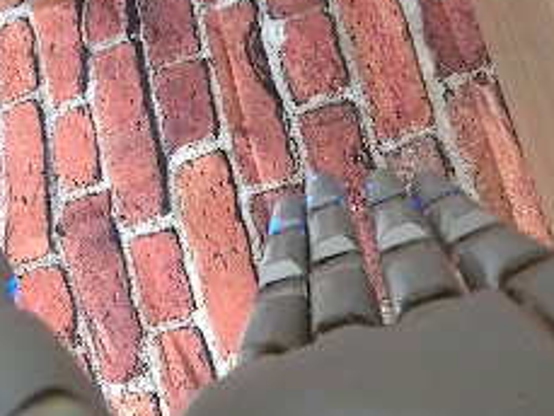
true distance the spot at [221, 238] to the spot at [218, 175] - 5.8 cm
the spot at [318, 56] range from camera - 54.8 cm
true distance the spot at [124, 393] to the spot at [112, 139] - 24.4 cm
